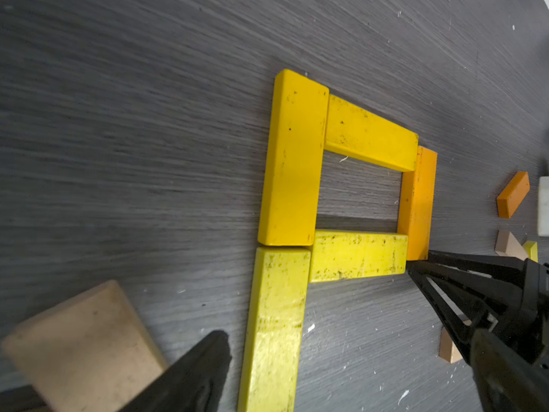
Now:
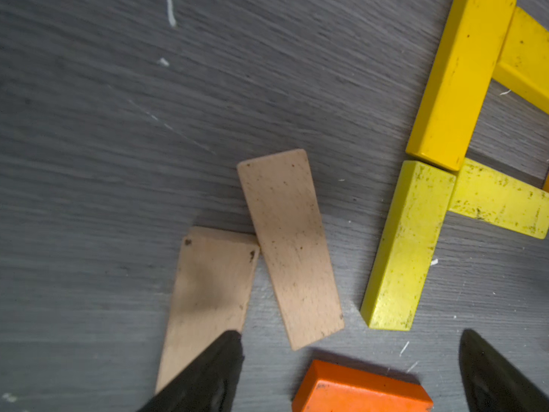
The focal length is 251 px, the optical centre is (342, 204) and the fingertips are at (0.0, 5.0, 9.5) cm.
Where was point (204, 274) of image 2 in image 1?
out of view
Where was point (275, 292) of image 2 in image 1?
out of view
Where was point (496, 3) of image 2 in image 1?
[310, 96]
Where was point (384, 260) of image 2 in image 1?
[250, 356]
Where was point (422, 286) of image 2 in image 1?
[296, 365]
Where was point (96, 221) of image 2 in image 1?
out of view
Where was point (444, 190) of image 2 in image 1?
[300, 268]
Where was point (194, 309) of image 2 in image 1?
out of view
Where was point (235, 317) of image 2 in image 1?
out of view
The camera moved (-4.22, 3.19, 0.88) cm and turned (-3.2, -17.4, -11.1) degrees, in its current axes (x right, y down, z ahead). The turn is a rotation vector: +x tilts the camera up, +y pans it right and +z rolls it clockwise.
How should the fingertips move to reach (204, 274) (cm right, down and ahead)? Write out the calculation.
Same point in image 1: out of view, so can't triangulate
Estimated depth ≈ 10.3 cm
Right of the camera ≈ -5.7 cm
Down from the camera ≈ 2.7 cm
Offset = (right, down, depth) - fingertips = (-5.7, 2.7, 10.3) - (0.0, 5.0, 9.5) = (-5.7, -2.3, 0.8) cm
If I closed now, would that point be between the fingertips? no
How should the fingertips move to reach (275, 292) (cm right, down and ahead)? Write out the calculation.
Same point in image 1: out of view, so can't triangulate
Estimated depth ≈ 11.6 cm
Right of the camera ≈ -3.1 cm
Down from the camera ≈ 3.8 cm
Offset = (right, down, depth) - fingertips = (-3.1, 3.8, 11.6) - (0.0, 5.0, 9.5) = (-3.1, -1.2, 2.1) cm
If I closed now, would that point be between the fingertips? no
